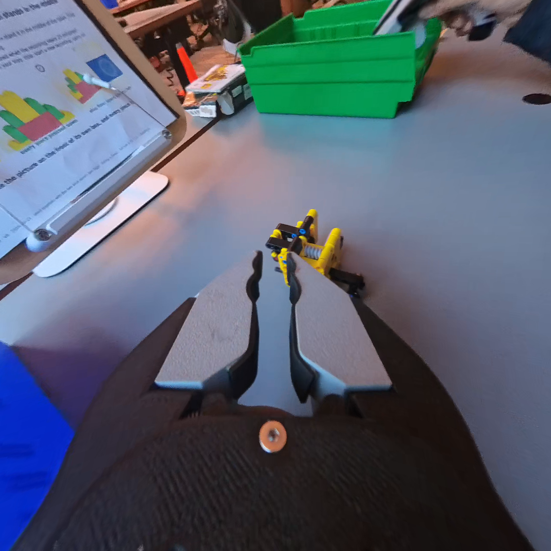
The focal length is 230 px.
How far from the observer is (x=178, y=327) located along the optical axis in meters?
0.081

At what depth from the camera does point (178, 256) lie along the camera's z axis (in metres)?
0.284

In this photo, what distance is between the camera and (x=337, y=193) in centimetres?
29.8

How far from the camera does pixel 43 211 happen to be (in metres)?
0.230

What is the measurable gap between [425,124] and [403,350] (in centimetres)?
41.8

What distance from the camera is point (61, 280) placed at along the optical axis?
296 millimetres

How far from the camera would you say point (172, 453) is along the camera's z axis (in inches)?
1.86

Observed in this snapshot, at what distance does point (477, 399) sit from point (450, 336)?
0.044 meters

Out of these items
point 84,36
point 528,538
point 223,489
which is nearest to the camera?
point 223,489

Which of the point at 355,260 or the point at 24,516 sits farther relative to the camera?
the point at 355,260

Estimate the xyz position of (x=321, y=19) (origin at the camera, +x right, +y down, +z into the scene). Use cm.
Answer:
(9.2, -51.0, 46.1)

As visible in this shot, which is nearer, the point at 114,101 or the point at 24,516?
the point at 24,516

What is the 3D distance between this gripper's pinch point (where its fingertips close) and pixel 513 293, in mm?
202

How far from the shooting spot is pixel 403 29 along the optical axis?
1.063 ft

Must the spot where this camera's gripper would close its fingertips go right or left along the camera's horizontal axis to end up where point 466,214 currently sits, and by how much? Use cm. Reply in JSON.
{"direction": "right", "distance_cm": 20.1}

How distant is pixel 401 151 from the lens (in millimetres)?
324

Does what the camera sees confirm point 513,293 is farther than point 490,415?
Yes

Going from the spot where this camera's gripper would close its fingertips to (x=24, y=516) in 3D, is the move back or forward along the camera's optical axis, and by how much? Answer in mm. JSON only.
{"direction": "back", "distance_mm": 54}

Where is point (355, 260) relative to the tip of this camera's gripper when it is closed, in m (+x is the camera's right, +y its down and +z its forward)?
(0.082, -0.001, 0.084)

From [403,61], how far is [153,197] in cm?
40.4

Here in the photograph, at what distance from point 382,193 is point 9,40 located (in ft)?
1.359

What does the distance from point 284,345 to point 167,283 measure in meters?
0.154

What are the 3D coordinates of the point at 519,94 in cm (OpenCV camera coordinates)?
(36.9, -27.3, 35.0)

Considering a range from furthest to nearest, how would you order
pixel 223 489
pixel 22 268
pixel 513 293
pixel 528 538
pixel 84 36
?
pixel 84 36 > pixel 22 268 > pixel 513 293 > pixel 528 538 > pixel 223 489

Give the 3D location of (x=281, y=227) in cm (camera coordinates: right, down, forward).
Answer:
(0.5, -4.1, 19.9)

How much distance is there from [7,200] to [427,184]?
17.29 inches

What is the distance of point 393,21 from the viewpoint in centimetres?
31.2
